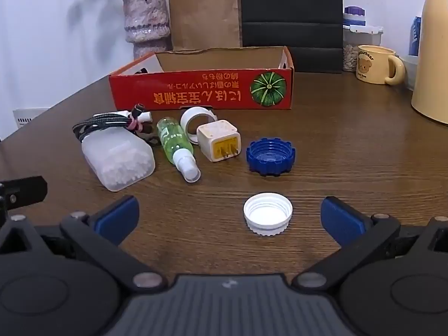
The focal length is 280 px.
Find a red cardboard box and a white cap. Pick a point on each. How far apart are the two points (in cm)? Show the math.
Red cardboard box: at (200, 94), depth ≈ 46.9 cm
White cap: at (268, 214), depth ≈ 22.4 cm
Gap across the image ≈ 15.6 cm
Depth gap = 46.9 - 22.4 = 24.5 cm
Total distance = sqrt(gap across the image^2 + depth gap^2) = sqrt(15.6^2 + 24.5^2) = 29.0 cm
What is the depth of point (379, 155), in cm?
32.0
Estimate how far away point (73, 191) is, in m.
0.285
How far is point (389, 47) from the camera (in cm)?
71.5
